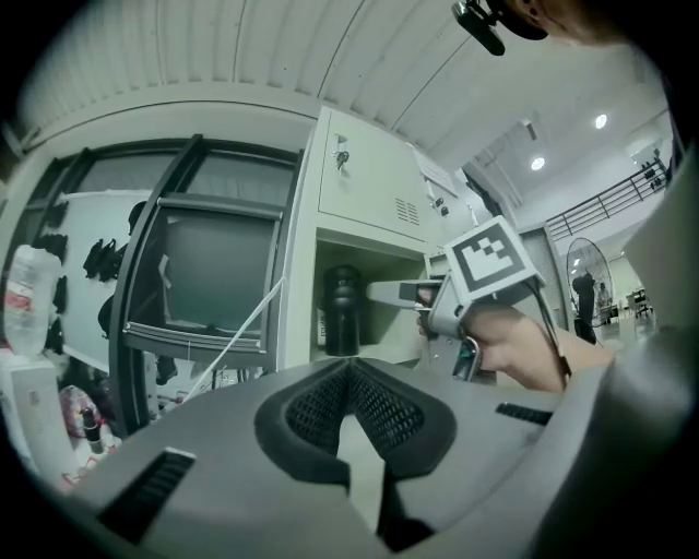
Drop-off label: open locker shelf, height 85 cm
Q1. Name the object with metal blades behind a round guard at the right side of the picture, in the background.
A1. It is a fan.

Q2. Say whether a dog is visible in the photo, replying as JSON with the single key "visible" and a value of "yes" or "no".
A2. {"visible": "no"}

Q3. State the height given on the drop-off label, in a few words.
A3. 85 cm

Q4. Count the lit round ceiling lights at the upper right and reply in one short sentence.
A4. There are two lit round ceiling lights.

Q5. Say the depth of the bottle at (x=342, y=311).
A5. 339 mm

